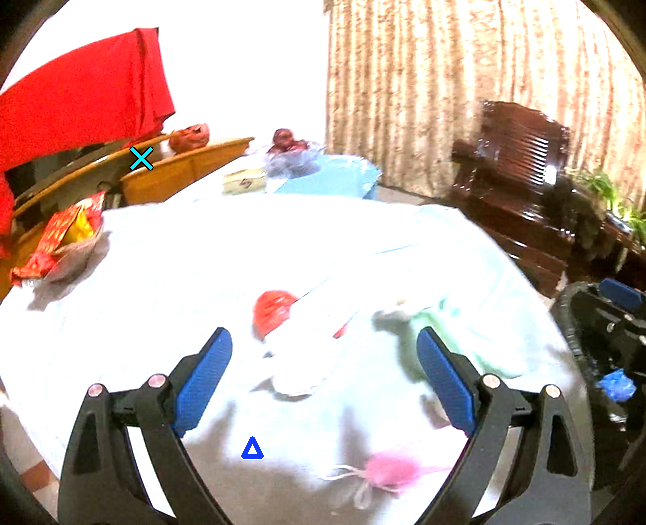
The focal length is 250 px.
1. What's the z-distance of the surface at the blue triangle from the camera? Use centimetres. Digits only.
14.9
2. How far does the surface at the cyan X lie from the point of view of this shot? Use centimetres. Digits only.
92.0
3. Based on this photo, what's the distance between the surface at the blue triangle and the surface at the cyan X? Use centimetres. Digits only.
135.6
